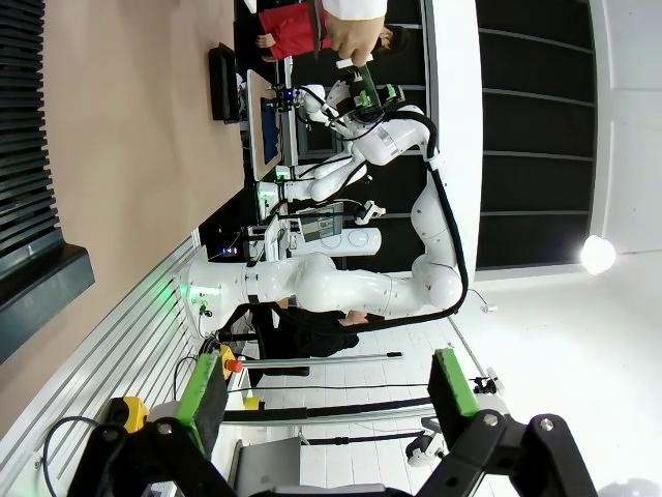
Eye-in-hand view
Input: distance from camera to the point at (589, 249) (m)? Format: JSON
Output: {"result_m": 2.68}
Input: How far is the point at (21, 216) located from the point at (589, 249) (m)? Format: JSON
Output: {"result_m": 3.48}
Input: How far is the point at (542, 197) beyond the point at (643, 207) as seen from the camera (m)? Format: JSON
Output: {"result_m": 1.08}
